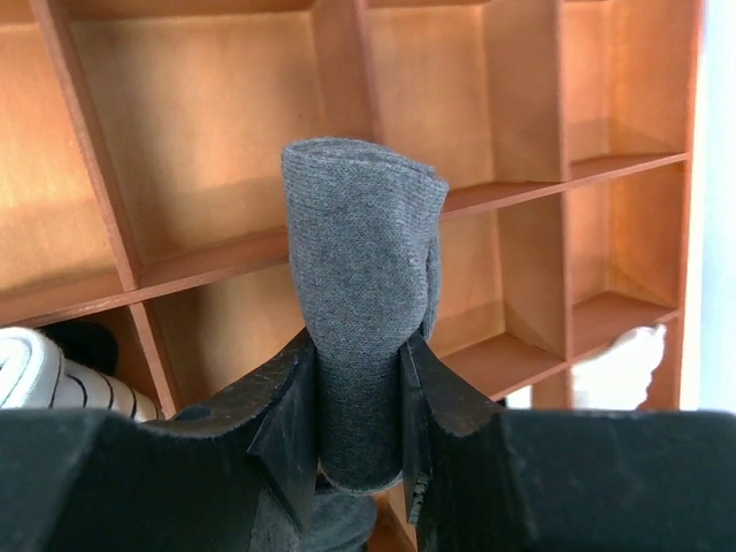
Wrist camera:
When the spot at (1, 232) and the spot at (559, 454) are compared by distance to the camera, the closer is the spot at (559, 454).
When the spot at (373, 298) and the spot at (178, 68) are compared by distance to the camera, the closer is the spot at (373, 298).
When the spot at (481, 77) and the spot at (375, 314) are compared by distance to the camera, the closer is the spot at (375, 314).
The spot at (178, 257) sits 16.6cm from the camera.
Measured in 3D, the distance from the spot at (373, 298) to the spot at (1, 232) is 12.9cm.
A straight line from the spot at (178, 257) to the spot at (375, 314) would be 9.2cm long.
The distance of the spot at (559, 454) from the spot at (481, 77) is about 21.1cm.
